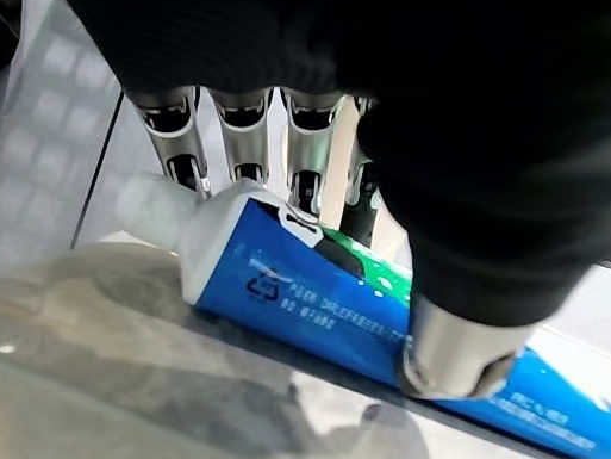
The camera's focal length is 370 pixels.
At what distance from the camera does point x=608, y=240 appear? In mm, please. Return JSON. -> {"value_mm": 73}
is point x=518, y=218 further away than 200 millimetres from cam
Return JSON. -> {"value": false}
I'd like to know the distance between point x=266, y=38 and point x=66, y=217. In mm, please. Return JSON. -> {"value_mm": 595}
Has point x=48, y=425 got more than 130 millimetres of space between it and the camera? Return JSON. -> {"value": false}
